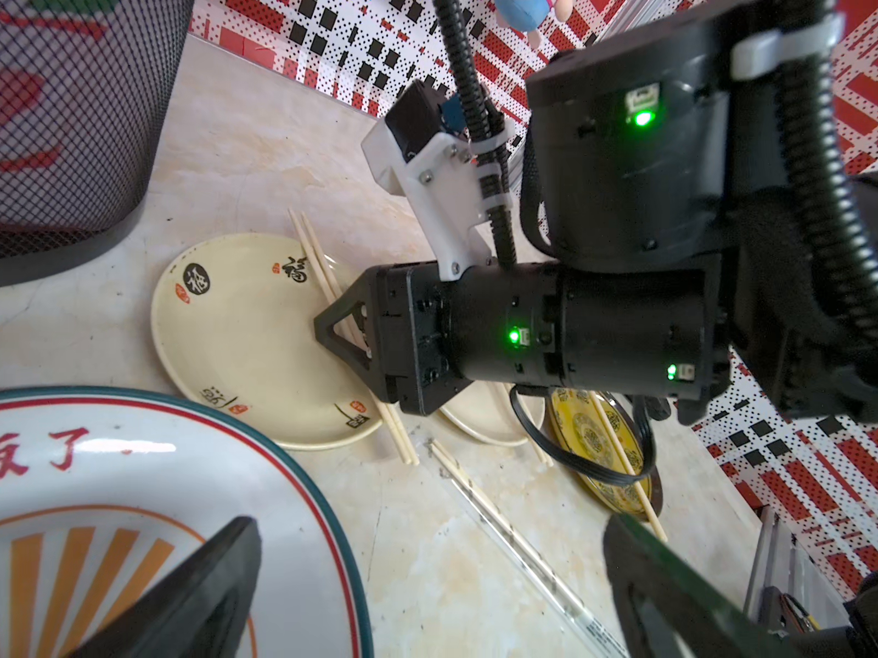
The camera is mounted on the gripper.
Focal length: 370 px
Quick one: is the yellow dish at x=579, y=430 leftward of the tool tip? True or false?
False.

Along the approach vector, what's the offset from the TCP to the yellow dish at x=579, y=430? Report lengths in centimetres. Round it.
22 cm.

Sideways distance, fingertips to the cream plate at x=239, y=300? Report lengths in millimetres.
118 mm left.

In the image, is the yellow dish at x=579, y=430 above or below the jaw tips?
Above.

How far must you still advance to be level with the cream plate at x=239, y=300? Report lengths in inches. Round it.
6 in.

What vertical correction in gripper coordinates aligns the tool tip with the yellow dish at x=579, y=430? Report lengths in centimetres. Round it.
17 cm down.

